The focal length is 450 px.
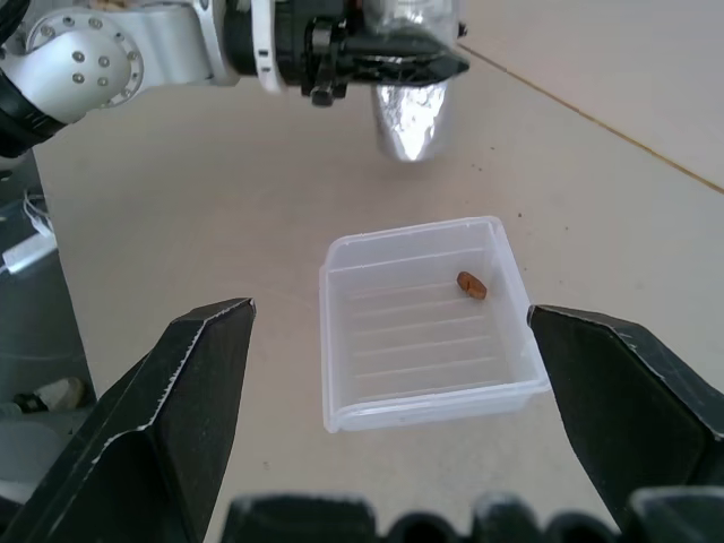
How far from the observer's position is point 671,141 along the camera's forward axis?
314 millimetres

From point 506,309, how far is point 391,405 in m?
0.086

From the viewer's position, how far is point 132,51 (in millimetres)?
239

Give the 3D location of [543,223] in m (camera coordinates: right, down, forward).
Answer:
(0.120, -0.031, 0.292)

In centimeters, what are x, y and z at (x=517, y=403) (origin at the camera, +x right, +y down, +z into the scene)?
(8.0, 6.6, 22.6)

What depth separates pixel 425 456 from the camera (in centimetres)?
22.2

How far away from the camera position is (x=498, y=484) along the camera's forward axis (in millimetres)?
210

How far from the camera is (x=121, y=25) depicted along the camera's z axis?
0.233 metres

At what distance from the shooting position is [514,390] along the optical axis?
203 mm

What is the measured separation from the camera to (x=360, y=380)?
0.815 ft

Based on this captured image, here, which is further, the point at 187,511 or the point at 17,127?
the point at 17,127

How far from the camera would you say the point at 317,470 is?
22.5 centimetres

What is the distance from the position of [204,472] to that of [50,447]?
1.256ft

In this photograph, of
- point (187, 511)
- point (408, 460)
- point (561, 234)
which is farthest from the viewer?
point (561, 234)

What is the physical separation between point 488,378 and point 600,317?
16.6cm

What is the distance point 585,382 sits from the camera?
0.267 feet

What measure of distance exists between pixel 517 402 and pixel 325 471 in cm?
10.2

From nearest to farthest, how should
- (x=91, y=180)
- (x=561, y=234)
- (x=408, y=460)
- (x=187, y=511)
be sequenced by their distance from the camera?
(x=187, y=511)
(x=408, y=460)
(x=561, y=234)
(x=91, y=180)

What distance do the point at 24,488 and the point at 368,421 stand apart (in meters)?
0.296

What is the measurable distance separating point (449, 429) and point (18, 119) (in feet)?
0.917

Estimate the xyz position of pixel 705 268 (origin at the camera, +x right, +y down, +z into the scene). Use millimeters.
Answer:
(198, -2, 255)

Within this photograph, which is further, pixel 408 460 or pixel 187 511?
pixel 408 460
